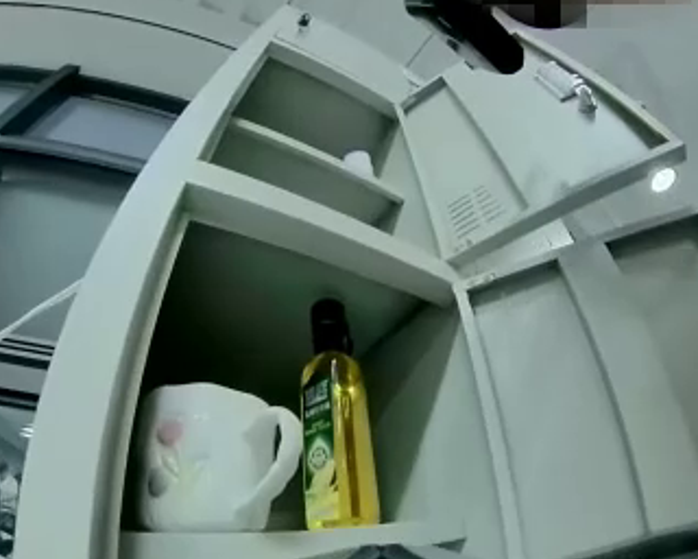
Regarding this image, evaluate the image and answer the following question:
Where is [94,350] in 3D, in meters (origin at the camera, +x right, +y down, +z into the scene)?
(-0.112, 0.024, 0.125)

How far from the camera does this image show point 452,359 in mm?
308

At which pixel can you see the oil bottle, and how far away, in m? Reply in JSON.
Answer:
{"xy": [339, 433], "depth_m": 0.225}

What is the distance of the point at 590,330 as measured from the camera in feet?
0.726

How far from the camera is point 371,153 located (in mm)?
692

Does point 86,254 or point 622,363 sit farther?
point 86,254

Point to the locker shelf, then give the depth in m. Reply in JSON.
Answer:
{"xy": [249, 544], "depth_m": 0.144}

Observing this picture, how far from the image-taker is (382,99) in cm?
61.0

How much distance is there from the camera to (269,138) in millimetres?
428

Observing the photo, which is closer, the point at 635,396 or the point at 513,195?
the point at 635,396

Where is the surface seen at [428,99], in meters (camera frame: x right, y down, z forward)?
(0.134, -0.326, 0.585)

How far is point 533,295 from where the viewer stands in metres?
0.279

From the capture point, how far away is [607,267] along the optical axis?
23.9 cm

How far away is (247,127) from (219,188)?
225 mm

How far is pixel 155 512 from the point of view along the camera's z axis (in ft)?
0.453

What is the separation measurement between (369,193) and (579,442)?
41.4cm

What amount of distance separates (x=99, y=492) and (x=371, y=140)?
69.7cm

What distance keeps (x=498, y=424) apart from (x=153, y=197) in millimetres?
281

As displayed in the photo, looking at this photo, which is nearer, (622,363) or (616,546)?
(616,546)
